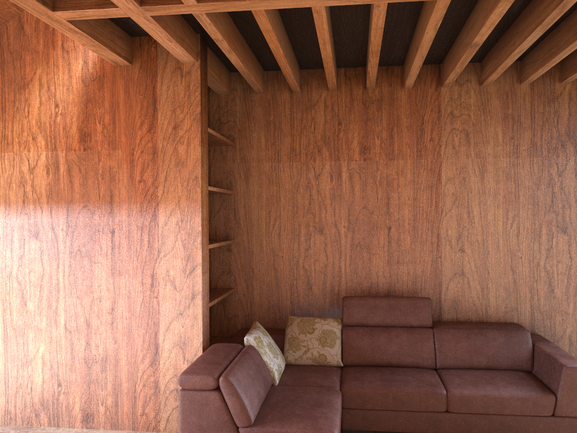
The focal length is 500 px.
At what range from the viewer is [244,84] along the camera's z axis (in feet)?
12.8

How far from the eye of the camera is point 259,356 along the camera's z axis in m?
3.03

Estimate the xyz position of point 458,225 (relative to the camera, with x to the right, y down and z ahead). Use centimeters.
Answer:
(120, 4, 371)

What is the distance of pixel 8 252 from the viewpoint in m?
3.22

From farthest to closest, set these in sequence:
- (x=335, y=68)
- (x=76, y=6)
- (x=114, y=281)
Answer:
(x=335, y=68) → (x=114, y=281) → (x=76, y=6)

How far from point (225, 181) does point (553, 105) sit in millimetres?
2496

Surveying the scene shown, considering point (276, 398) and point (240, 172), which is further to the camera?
point (240, 172)

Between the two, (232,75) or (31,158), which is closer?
(31,158)

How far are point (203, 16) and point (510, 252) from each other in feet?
8.81

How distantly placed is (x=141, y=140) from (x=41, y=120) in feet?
2.23

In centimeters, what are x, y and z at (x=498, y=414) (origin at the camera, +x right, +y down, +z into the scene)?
(119, 115, 294)

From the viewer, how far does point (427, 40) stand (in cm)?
272

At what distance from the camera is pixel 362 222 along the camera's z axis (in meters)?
3.80

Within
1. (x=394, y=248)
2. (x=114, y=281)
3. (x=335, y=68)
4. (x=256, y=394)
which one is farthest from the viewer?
(x=394, y=248)

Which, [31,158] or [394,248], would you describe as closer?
[31,158]

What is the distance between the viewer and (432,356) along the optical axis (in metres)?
3.38

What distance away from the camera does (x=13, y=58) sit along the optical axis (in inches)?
126

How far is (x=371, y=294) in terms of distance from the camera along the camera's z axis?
3792 millimetres

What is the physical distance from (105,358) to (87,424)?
0.44m

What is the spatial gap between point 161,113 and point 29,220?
1.11m

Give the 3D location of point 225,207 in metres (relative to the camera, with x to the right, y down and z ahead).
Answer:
(-0.56, -0.09, 3.92)

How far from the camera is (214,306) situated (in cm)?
394

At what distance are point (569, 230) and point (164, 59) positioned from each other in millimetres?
3041
